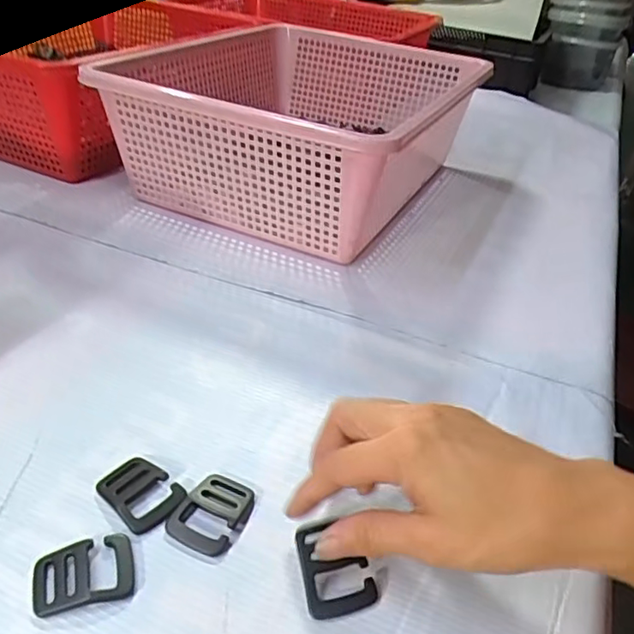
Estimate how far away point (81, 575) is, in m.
0.262
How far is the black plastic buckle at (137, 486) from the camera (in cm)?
30.2
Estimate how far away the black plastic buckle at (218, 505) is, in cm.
29.6
